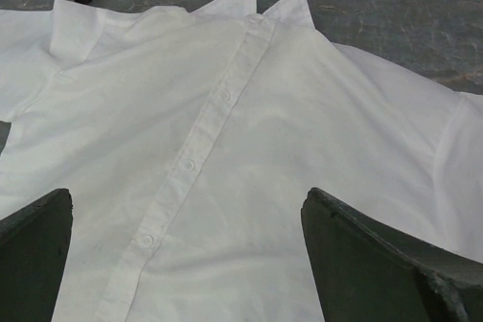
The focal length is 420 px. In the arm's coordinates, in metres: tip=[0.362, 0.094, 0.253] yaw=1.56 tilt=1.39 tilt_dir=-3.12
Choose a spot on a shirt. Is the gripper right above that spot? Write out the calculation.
Shirt: pixel (188, 114)
Going straight down, the gripper lands at: (242, 297)
Gap right in the picture ≈ -0.044 m
Gap up in the picture ≈ 0.180 m
Picture right, in the arm's axes = (cos(yaw), sin(yaw)) = (cos(1.56), sin(1.56)) = (0.011, 1.000)
Picture up, in the arm's axes = (-sin(yaw), cos(yaw)) = (-1.000, 0.011)
Move = gap right × picture right + gap up × picture up = -0.044 × (0.011, 1.000) + 0.180 × (-1.000, 0.011) = (-0.180, -0.042) m
Goal = tip + move = (0.362, 0.094) + (-0.180, -0.042) = (0.182, 0.052) m
Distance to move = √((-0.180)² + (-0.042)²) = 0.185 m
Lined up (within 0.02 m)? 0.185 ≥ 0.02, so no
